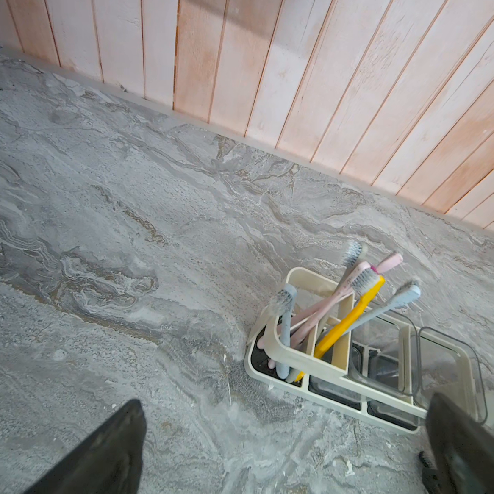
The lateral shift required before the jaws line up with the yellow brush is 4.6 cm to the right.
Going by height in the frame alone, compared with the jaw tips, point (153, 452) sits lower.
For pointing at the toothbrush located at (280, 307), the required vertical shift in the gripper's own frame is down.
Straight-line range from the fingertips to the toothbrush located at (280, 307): 14.4 cm.
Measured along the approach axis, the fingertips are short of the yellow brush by 11.5 cm.
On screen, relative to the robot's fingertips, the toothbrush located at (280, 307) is higher.
